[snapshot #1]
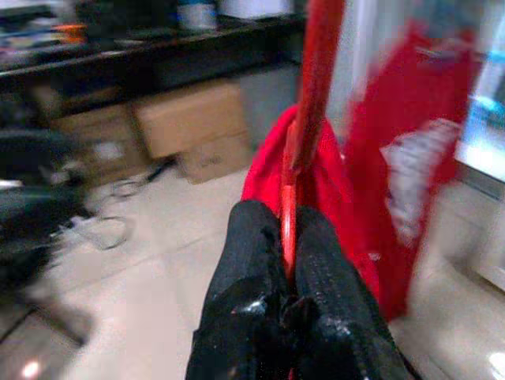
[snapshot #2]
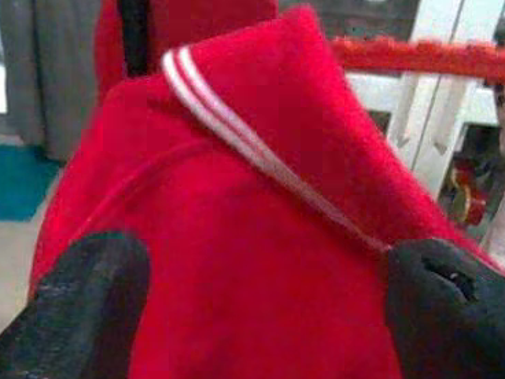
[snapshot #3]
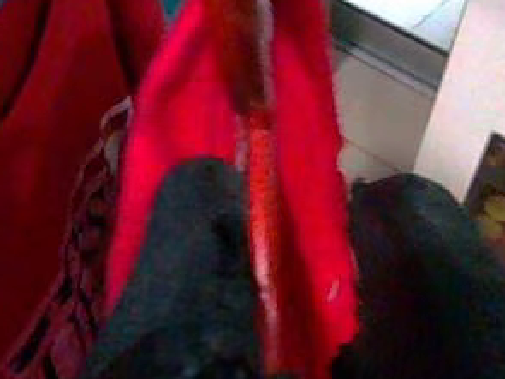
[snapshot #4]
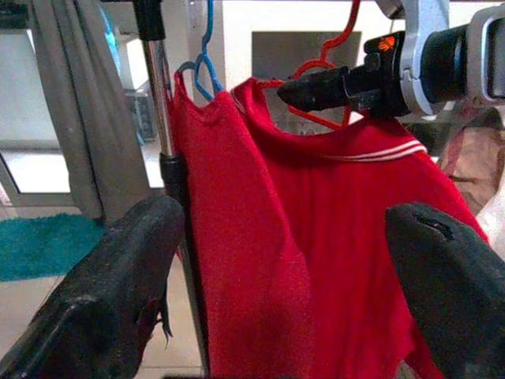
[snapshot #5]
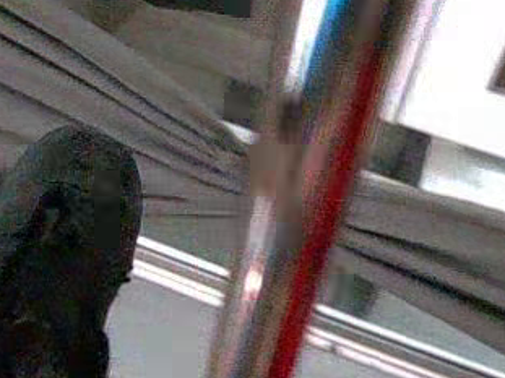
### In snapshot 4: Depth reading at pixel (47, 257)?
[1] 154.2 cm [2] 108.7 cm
[2] 108.7 cm

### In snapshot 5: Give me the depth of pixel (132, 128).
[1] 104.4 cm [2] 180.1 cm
[1] 104.4 cm

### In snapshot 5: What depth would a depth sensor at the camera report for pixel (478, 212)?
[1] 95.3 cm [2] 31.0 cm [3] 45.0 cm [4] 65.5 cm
[1] 95.3 cm

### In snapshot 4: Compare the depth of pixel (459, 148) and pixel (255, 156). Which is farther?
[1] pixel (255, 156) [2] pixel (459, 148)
[2] pixel (459, 148)

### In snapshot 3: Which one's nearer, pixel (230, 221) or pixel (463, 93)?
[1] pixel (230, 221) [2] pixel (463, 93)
[1] pixel (230, 221)

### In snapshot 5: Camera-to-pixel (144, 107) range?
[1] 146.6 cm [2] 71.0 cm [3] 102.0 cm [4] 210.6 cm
[3] 102.0 cm

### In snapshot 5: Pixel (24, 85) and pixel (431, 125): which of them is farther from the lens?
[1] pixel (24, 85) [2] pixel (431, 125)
[1] pixel (24, 85)

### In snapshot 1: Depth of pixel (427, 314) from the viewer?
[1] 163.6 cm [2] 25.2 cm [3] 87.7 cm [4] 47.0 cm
[3] 87.7 cm

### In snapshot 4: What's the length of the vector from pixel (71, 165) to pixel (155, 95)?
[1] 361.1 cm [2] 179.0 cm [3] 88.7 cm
[3] 88.7 cm

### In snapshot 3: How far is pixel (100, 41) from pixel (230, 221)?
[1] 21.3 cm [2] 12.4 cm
[1] 21.3 cm

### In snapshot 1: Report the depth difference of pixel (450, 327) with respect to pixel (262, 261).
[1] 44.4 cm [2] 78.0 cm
[2] 78.0 cm

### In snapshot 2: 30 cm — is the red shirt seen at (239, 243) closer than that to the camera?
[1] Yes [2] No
[1] Yes

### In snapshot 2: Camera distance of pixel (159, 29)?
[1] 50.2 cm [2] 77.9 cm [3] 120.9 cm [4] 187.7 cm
[1] 50.2 cm

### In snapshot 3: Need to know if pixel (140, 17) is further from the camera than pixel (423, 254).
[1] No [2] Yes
[2] Yes

